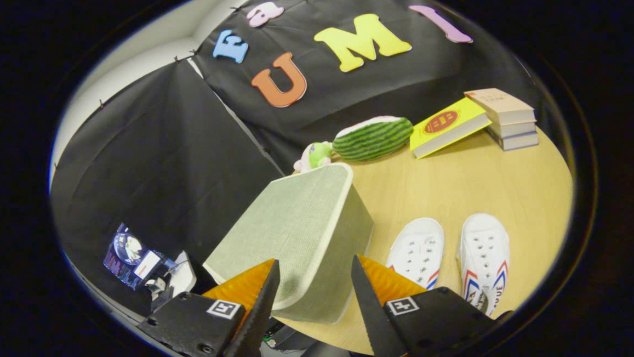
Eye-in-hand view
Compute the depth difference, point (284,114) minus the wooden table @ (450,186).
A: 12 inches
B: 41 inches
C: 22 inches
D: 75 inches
C: 22 inches
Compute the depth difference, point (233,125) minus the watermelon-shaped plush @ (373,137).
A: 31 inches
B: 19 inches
B: 19 inches
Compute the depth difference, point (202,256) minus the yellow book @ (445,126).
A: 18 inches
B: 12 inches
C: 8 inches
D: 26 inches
A: 18 inches
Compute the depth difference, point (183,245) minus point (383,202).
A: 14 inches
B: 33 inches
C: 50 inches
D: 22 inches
A: 14 inches
